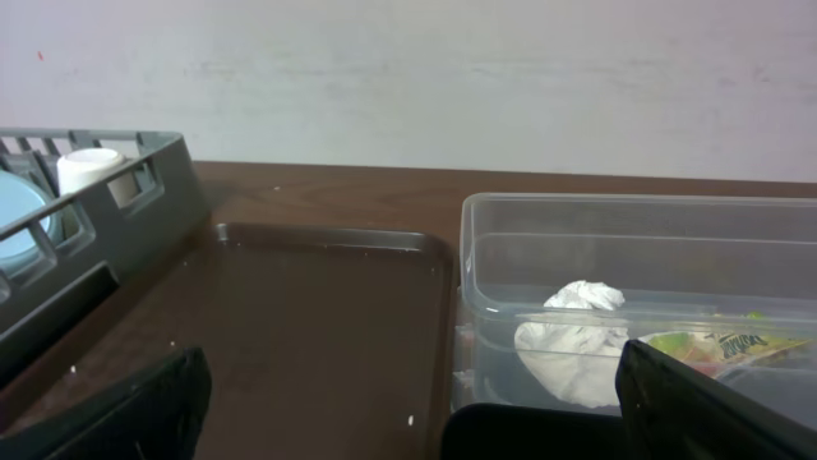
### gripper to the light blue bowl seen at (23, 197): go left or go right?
left

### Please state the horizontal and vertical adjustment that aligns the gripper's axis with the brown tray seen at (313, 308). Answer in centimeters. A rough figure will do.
left by 8 cm; down by 14 cm

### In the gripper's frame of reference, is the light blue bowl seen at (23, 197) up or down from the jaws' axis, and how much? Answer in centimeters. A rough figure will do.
down by 5 cm

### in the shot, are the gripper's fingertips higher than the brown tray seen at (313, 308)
no

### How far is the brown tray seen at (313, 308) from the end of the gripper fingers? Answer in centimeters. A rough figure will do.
approx. 28 cm

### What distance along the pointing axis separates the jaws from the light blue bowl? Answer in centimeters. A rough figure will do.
approx. 25 cm

